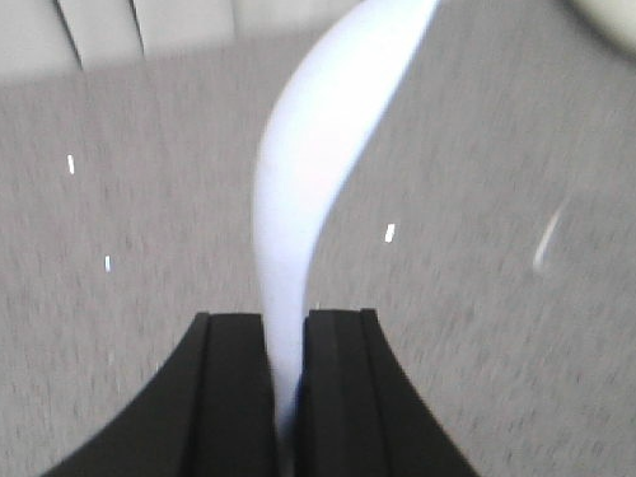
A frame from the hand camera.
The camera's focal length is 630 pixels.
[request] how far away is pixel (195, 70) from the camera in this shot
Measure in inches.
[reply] ~23 inches
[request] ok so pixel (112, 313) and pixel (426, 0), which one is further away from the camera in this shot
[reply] Pixel (112, 313)
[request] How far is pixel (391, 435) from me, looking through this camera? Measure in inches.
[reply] ~3 inches
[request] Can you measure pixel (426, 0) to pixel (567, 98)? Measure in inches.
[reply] ~21 inches
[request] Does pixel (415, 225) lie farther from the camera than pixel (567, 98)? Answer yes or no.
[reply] No
